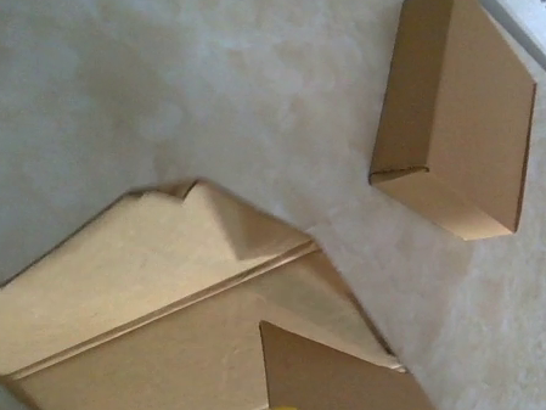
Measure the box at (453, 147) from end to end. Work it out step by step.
Actual size ~ 17.3 cm
Opposite edges: (439, 224), (481, 7)
Size in pixels = sqrt((481 - 439)**2 + (224 - 7)**2) = 221 px
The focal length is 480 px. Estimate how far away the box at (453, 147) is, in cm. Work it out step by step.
Distance from the camera = focal length * actual size / size in pixels = 480 * 17.3 / 221 = 37.6 cm
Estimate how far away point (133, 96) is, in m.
0.229
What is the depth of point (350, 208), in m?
0.343
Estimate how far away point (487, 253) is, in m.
0.496
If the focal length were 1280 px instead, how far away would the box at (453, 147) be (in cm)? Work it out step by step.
Distance from the camera = focal length * actual size / size in pixels = 1280 * 17.3 / 221 = 100.2 cm
